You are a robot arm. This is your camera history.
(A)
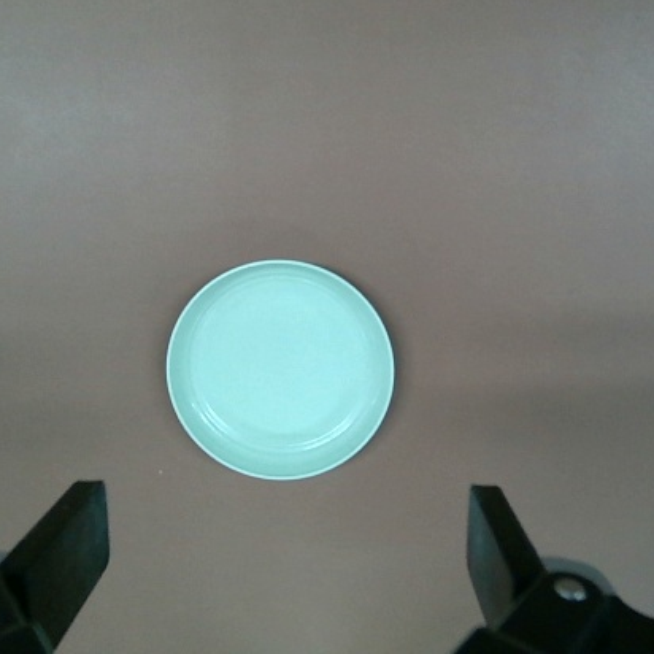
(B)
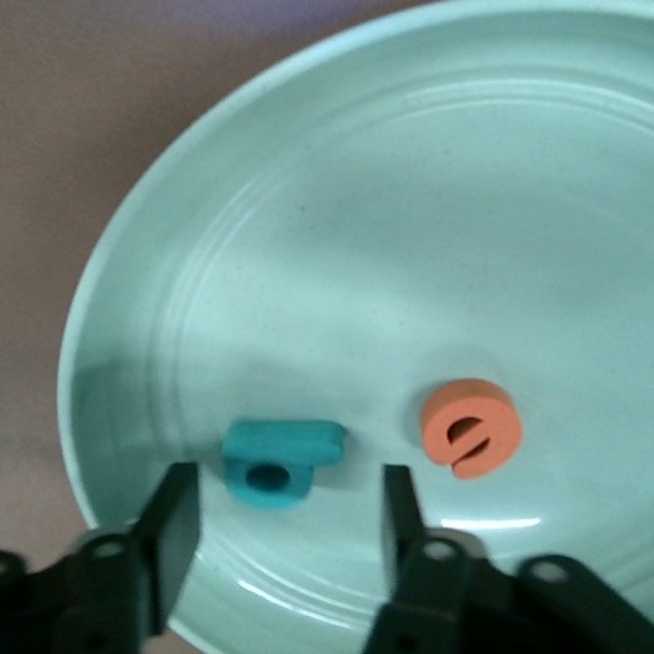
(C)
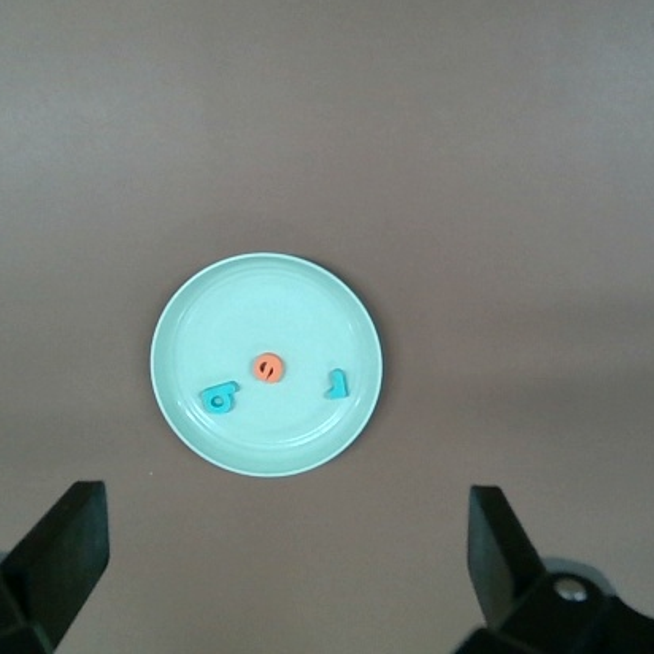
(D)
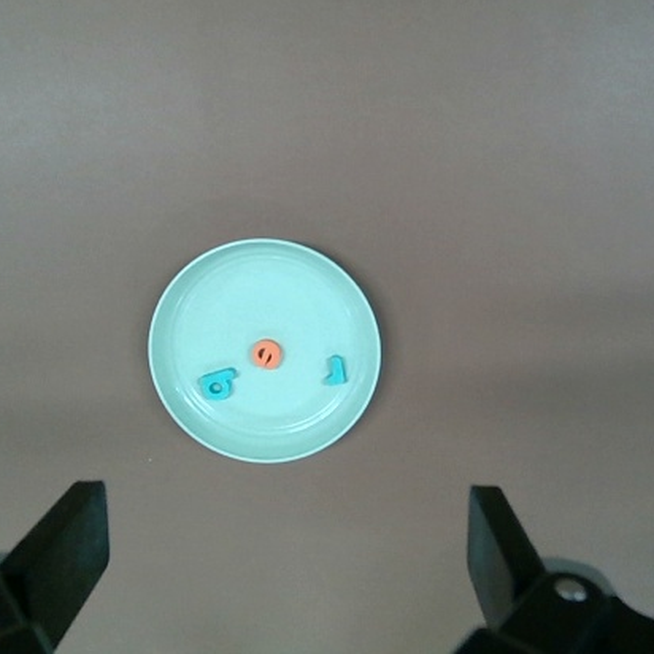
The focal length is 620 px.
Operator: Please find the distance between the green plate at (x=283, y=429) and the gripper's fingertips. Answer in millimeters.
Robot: 397
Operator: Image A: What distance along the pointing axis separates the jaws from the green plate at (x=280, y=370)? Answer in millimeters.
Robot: 386
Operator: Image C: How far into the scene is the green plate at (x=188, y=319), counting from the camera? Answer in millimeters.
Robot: 537
